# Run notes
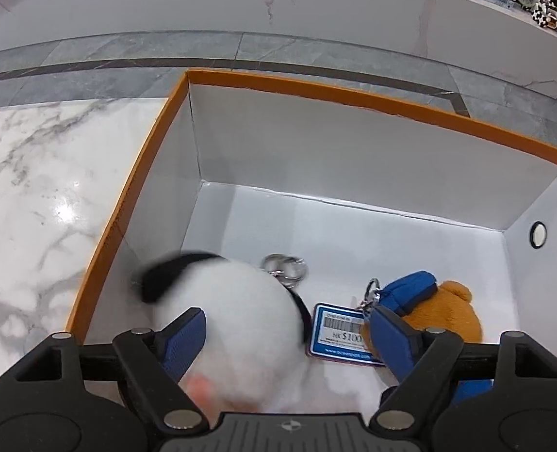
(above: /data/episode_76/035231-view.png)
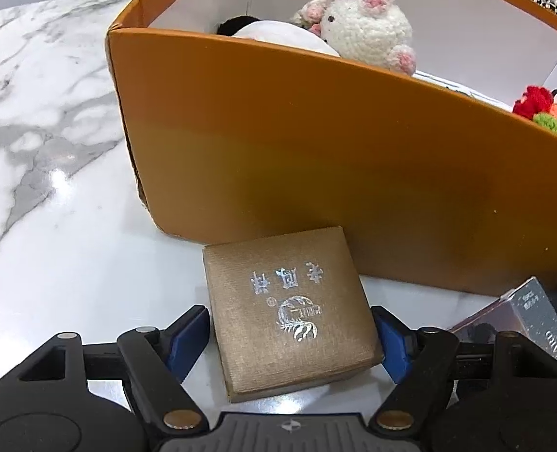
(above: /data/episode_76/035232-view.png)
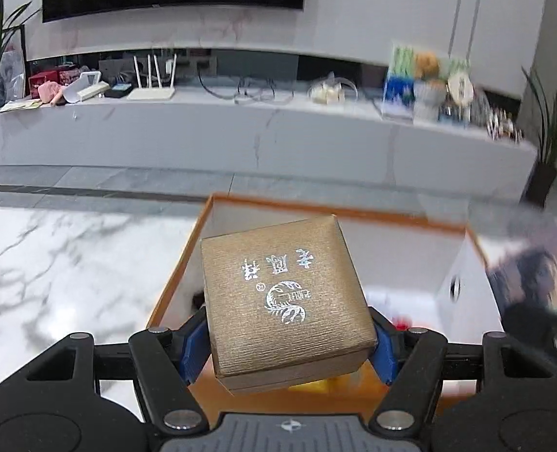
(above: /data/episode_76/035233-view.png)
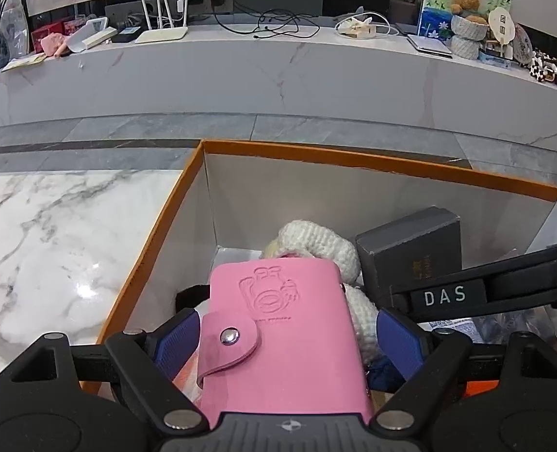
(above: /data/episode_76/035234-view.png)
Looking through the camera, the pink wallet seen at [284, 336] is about 16 cm away.
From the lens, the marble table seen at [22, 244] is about 33 cm away.
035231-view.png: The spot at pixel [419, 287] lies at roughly 20 cm from the camera.
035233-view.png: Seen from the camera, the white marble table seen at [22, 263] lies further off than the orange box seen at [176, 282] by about 13 cm.
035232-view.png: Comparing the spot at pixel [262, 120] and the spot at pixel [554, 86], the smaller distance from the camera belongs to the spot at pixel [262, 120].
